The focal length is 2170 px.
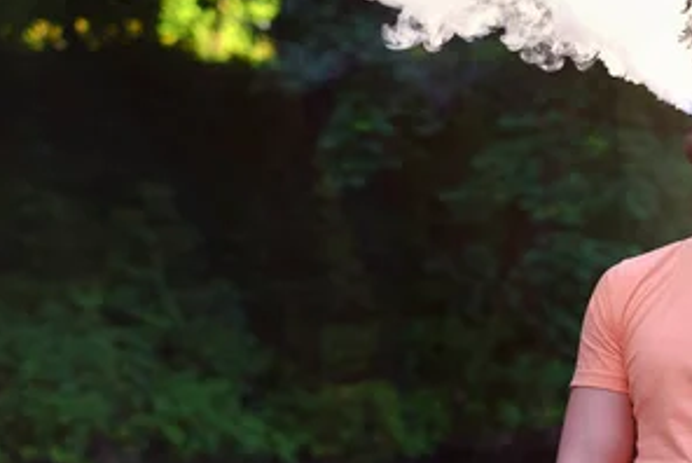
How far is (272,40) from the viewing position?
15461mm

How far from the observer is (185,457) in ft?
47.9

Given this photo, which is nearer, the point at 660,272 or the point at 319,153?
the point at 660,272

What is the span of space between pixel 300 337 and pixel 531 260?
6.56 ft

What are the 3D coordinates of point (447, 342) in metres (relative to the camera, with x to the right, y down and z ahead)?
(0.75, 0.82, 16.00)

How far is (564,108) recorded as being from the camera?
48.4 ft

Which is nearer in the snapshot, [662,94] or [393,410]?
[662,94]

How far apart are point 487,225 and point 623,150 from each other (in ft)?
5.02

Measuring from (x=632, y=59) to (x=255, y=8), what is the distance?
536 inches

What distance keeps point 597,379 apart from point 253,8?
45.7 feet

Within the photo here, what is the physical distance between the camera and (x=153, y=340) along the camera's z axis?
50.8ft

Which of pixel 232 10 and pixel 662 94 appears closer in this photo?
pixel 662 94

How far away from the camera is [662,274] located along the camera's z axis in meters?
3.20

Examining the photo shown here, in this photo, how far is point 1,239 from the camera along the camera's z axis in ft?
52.3

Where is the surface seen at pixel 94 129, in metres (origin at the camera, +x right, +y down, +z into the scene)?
(-1.94, -0.79, 16.98)

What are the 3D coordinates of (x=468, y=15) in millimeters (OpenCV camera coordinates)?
(238, -420, 4206)

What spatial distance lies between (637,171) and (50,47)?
5114 mm

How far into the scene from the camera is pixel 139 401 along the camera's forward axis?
14.7 m

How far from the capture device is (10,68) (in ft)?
55.8

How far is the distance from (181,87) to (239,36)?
1.44 m

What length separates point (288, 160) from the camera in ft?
56.1

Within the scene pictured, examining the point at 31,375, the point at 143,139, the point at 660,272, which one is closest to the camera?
the point at 660,272

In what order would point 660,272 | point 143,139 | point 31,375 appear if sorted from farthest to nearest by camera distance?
point 143,139 → point 31,375 → point 660,272
